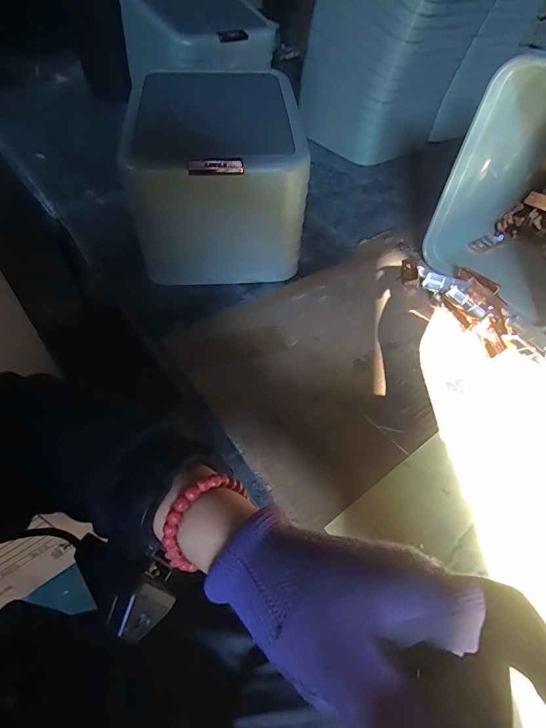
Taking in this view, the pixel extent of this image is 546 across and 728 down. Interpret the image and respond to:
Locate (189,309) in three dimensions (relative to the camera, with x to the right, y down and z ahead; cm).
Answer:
(-10.6, -6.9, 48.9)

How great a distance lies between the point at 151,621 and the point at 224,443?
0.583ft

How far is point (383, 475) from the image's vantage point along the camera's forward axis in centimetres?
36.4

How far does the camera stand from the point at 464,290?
20.42 inches

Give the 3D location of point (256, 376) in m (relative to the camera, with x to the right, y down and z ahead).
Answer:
(-0.018, 0.013, 0.430)

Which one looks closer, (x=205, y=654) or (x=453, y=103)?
(x=205, y=654)

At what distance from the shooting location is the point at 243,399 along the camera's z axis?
41.4 cm

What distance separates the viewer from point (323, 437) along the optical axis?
39.2cm

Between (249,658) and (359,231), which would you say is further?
(359,231)

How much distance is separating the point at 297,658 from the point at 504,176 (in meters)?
0.640

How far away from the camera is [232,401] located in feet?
1.350

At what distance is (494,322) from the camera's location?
1.578 ft

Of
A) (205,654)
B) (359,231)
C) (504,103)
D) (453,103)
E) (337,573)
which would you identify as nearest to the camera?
(337,573)

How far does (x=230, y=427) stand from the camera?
15.39 inches

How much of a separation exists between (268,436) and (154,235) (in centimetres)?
30.3

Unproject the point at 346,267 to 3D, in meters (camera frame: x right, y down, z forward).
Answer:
(0.110, -0.145, 0.581)

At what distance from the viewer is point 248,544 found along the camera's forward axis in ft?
0.599

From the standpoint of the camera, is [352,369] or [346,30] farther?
[346,30]

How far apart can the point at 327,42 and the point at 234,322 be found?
0.655 metres

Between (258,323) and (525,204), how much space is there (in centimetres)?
47.6

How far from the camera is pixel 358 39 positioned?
2.386ft

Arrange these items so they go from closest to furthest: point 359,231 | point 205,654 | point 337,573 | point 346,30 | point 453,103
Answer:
point 337,573, point 205,654, point 359,231, point 346,30, point 453,103

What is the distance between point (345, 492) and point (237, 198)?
0.339 metres
